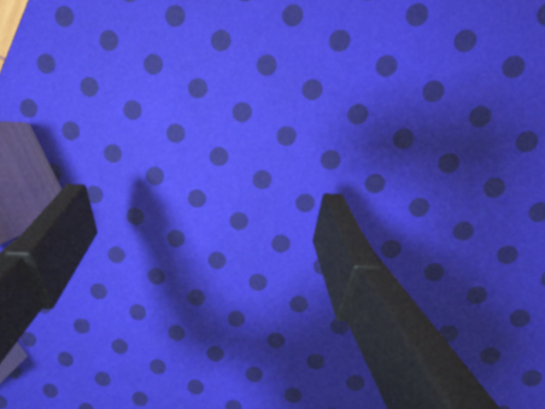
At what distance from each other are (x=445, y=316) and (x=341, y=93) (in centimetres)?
12.1

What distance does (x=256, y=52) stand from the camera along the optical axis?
13.4 centimetres

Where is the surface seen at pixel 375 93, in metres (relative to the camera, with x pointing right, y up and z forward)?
(0.045, 0.051, 0.143)

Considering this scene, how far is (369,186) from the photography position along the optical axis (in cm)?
15.3

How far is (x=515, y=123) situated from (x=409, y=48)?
0.189 feet

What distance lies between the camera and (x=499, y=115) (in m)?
0.149

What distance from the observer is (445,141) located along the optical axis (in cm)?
15.0

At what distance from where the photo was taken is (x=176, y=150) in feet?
0.466

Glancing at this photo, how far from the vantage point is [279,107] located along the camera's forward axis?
5.55 inches

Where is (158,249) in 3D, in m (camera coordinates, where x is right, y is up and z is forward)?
(-0.060, -0.022, 0.153)

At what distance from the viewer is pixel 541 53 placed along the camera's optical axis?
0.144 meters

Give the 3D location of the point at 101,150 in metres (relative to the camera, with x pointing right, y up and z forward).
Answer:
(-0.085, 0.027, 0.139)

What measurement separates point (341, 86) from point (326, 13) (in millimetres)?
32

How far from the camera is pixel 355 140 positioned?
0.147 meters

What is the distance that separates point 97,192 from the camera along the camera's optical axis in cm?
14.4

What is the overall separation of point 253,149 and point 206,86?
0.037 metres
